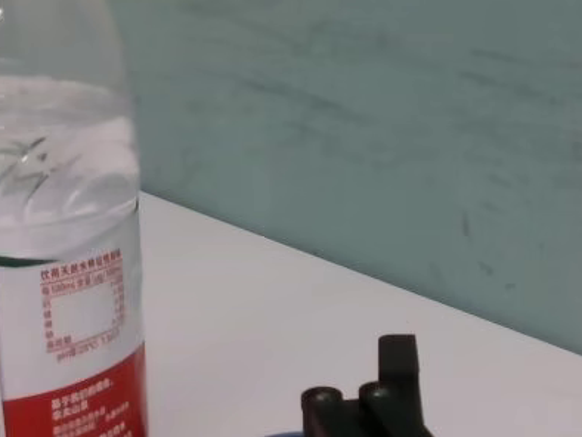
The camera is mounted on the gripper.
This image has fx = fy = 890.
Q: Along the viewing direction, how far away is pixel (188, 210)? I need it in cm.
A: 65.6 cm
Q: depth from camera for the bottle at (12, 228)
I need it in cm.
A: 19.5 cm
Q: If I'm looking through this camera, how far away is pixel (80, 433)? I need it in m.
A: 0.214 m
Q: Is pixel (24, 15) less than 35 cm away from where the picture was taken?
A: yes
